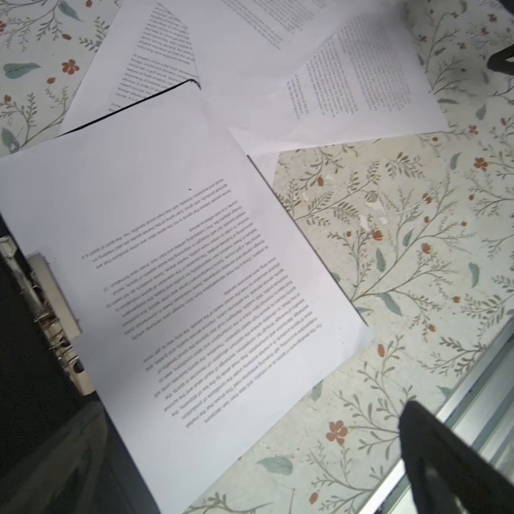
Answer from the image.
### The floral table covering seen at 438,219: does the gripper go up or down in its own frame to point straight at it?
Go down.

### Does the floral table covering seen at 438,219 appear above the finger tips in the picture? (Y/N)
Y.

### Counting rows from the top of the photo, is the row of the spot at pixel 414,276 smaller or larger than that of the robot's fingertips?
The row number is smaller for the spot at pixel 414,276.

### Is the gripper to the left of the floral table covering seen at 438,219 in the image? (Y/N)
Y.

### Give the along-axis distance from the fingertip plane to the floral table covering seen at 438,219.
24.8 cm ahead.

